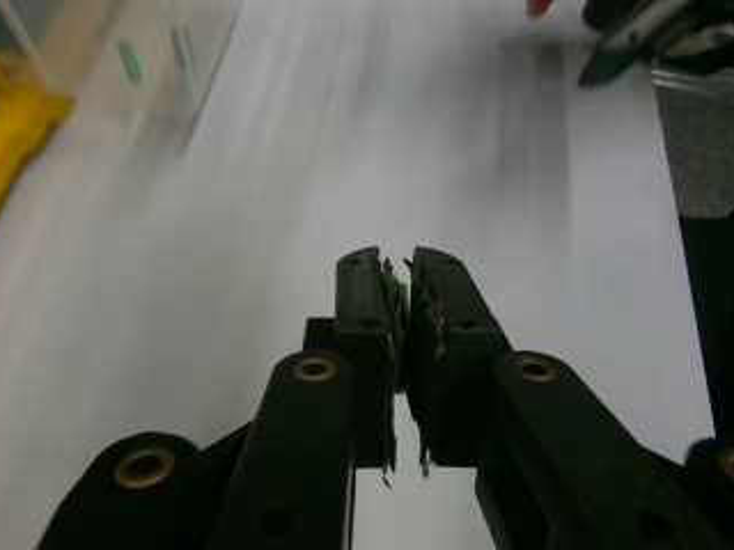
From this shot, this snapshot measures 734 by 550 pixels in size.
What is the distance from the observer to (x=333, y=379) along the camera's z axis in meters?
0.07

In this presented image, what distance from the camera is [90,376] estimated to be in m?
0.20

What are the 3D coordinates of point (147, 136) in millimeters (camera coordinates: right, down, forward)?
(-115, -73, 256)

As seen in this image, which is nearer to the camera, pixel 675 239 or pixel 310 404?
pixel 310 404

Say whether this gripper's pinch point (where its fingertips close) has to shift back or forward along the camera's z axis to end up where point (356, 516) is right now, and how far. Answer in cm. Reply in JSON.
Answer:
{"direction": "forward", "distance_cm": 7.4}

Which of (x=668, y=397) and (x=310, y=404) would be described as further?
(x=668, y=397)

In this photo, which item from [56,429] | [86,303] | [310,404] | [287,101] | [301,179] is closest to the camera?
[310,404]

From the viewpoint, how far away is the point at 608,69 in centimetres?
17.6

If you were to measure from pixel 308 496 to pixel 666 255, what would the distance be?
257 millimetres

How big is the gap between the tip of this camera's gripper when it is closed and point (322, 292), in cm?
11.6

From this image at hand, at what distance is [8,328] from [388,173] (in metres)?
0.19

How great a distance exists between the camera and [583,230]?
0.26 meters

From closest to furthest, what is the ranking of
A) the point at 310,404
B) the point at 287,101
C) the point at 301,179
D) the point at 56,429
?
the point at 310,404 → the point at 56,429 → the point at 301,179 → the point at 287,101

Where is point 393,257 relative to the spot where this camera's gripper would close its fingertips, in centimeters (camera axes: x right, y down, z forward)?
(0.7, -1.6, 12.6)

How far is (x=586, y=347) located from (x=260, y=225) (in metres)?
0.16

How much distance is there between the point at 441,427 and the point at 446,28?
0.29m

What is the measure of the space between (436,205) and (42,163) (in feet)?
0.65

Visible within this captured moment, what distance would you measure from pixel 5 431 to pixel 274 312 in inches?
4.49

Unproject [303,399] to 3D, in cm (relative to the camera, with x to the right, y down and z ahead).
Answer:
(-0.8, 1.6, 6.5)

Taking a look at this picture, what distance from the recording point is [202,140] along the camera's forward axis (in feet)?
0.85

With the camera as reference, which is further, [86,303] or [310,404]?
[86,303]

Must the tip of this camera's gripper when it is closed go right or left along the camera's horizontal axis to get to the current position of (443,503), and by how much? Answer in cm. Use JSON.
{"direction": "right", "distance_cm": 2.4}

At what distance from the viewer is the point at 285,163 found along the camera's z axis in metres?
0.26

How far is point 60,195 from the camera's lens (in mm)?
235

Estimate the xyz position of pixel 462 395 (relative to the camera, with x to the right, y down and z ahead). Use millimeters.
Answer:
(15, 19, 80)

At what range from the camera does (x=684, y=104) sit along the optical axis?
48.19 inches

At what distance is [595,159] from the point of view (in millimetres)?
276
